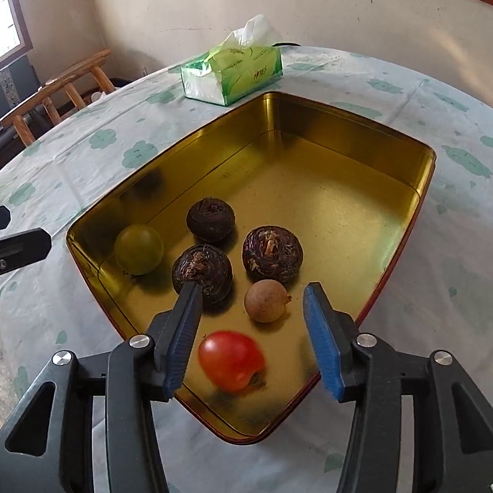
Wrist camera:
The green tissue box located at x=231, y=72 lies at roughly 32 centimeters from the camera.
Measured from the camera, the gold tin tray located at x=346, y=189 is 22 centimeters away.
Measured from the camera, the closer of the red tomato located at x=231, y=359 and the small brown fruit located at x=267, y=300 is the red tomato.
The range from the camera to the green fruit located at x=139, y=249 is 17 centimeters.
